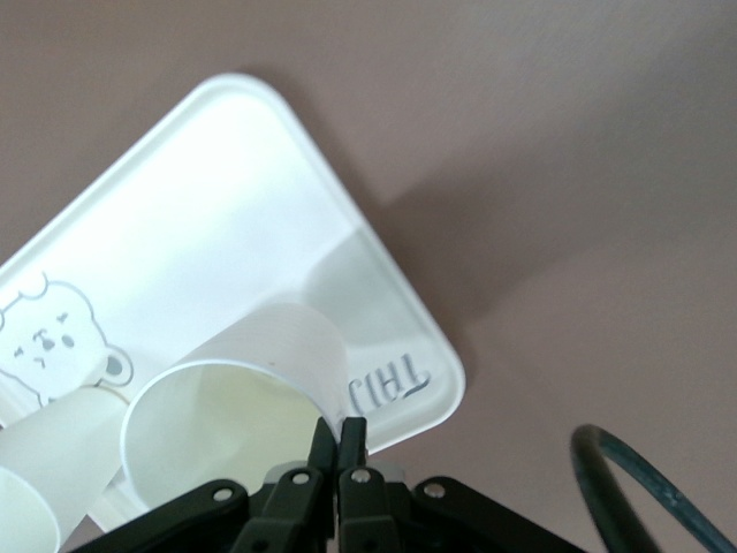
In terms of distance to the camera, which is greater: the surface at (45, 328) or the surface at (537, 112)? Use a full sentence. Checking the surface at (45, 328) against the surface at (537, 112), the farther from the camera turns out to be the surface at (45, 328).
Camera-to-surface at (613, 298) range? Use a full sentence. The distance between the lens and the surface at (613, 298) is 0.23 metres.
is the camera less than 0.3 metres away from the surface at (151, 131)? Yes
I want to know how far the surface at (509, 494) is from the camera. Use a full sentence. The camera's distance to the surface at (509, 494) comes out to 0.29 metres.
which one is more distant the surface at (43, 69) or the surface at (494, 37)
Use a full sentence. Of the surface at (43, 69) and the surface at (494, 37), the camera is farther from the surface at (43, 69).
